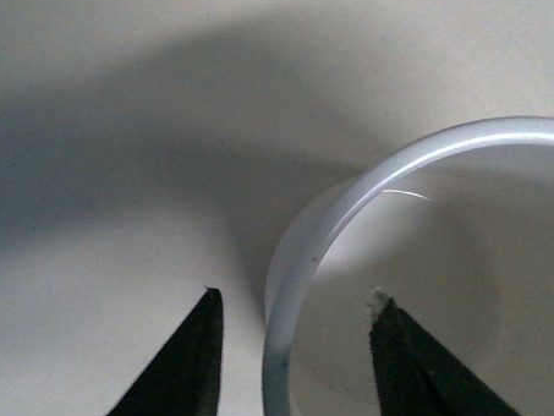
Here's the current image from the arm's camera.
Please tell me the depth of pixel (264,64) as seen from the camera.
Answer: Pixel (264,64) is at a depth of 16.6 centimeters.
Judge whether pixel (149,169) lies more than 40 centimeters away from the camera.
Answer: no
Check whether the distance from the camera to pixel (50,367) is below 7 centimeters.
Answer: no
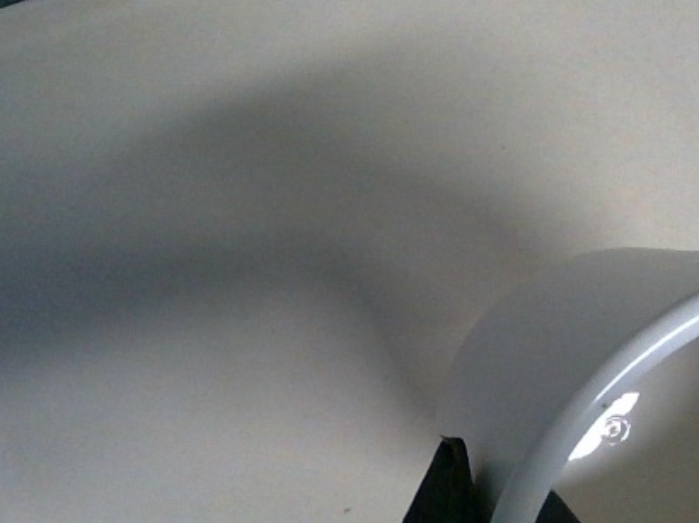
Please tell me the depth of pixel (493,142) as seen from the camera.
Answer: Pixel (493,142) is at a depth of 21.2 centimeters.
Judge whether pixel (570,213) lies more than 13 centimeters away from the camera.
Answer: yes
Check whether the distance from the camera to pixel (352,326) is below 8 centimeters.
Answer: no
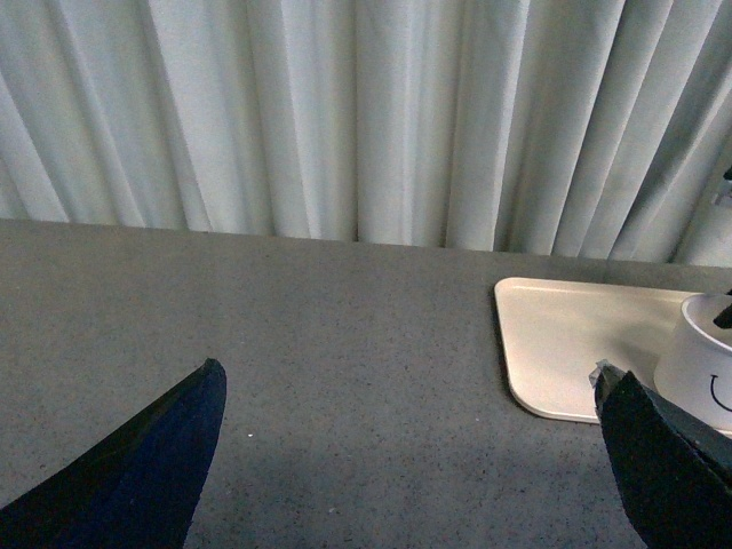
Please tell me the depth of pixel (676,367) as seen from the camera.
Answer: Pixel (676,367) is at a depth of 39.3 centimeters.
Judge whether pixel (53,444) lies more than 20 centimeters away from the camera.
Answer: yes
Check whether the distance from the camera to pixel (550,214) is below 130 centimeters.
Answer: yes
